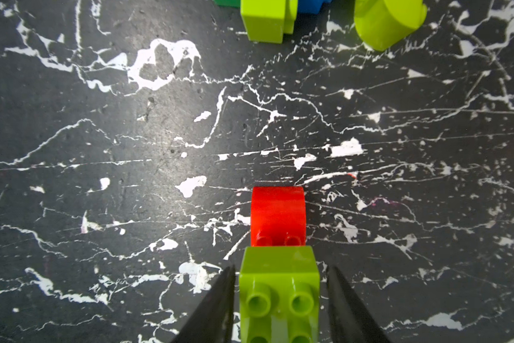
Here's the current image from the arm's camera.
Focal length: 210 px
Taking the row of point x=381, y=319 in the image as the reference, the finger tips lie above it.
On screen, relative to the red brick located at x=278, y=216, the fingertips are lower.
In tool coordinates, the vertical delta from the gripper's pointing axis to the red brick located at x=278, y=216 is 1.3 cm up.
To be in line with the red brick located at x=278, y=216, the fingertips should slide 0.3 cm to the left.
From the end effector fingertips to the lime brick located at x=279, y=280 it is 1.8 cm.
